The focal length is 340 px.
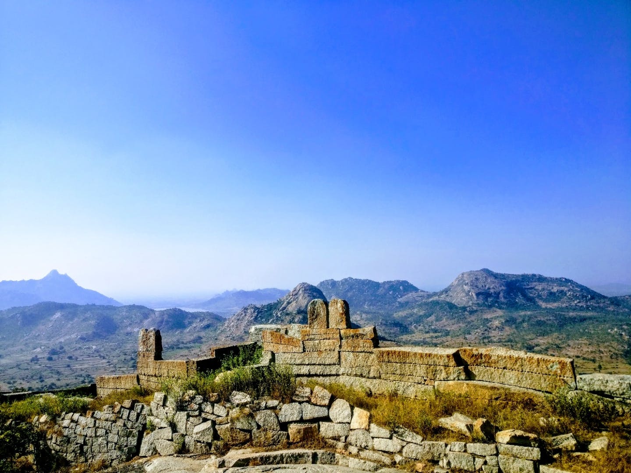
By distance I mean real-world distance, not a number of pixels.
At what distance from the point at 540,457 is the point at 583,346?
186 feet

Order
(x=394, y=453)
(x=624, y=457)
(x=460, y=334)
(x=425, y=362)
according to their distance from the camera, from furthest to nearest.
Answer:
1. (x=460, y=334)
2. (x=425, y=362)
3. (x=394, y=453)
4. (x=624, y=457)

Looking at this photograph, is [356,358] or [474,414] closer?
[474,414]

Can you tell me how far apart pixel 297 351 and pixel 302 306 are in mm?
62534

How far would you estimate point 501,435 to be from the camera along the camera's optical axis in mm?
5664

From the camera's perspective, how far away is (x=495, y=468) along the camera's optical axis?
5461mm

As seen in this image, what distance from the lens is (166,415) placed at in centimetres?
873

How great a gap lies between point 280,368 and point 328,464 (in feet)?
9.41

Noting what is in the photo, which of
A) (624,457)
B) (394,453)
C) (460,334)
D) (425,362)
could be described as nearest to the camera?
(624,457)

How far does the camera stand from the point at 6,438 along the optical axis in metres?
9.64

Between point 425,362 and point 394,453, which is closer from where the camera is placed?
point 394,453

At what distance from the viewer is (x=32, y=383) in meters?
68.2

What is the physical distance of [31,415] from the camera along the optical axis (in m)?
11.3

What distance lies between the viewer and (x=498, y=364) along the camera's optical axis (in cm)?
717

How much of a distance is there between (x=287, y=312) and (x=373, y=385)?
60.6m

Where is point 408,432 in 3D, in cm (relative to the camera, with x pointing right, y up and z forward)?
(174, -368, 636)

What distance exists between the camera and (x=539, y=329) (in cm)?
6562

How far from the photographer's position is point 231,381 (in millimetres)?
8797

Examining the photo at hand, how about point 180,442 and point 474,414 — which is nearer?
point 474,414

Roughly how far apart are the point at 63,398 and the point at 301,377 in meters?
8.95

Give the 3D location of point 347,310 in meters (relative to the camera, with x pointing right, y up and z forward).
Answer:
(0.89, -2.07, 9.45)

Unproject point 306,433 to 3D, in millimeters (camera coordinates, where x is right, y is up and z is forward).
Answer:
(-186, -4287, 7340)

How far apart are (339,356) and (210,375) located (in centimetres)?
436
